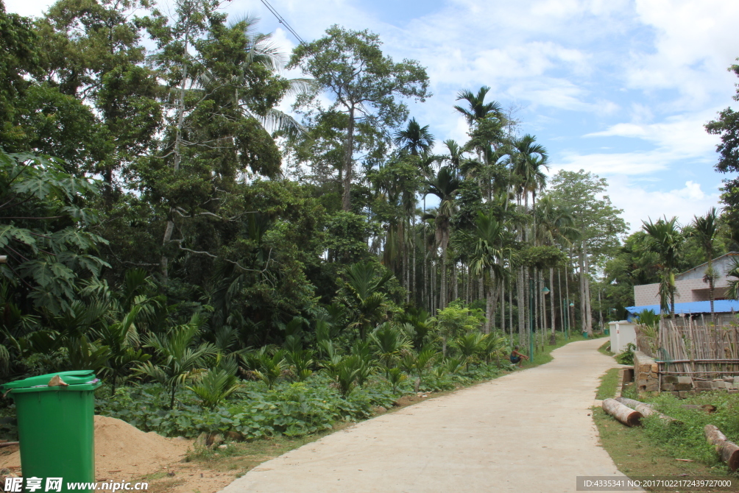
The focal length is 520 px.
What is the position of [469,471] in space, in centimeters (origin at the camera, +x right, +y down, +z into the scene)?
(104, 235, 543)

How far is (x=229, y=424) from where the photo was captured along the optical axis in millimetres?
6994

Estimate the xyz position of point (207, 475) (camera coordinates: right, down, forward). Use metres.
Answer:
(-1.67, 2.36, 5.35)

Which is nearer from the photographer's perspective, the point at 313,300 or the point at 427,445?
the point at 427,445

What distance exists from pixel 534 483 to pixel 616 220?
4820cm

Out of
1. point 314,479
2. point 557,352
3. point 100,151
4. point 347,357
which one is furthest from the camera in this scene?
point 557,352

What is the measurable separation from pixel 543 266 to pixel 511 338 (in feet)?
15.2

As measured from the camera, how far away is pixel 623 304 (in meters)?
46.5

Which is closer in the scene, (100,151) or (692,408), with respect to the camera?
(692,408)

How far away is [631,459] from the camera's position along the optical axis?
19.3 ft

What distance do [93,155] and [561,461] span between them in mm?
14248

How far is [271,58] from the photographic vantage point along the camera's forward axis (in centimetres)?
2297

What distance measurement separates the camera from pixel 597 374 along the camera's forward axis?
16.3 m

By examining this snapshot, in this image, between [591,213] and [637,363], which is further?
[591,213]

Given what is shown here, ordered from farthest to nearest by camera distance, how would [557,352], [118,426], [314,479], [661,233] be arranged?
1. [557,352]
2. [661,233]
3. [118,426]
4. [314,479]

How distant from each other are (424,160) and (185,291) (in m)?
17.6

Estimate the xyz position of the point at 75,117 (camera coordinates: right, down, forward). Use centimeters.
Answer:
(-810, -356, 1430)

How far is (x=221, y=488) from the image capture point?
4866mm

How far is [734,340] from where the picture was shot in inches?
419

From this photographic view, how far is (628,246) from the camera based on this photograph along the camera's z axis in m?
48.7

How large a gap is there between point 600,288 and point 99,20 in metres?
54.6

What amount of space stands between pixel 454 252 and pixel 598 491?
88.6 ft

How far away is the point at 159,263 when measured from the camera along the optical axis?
16.6 m
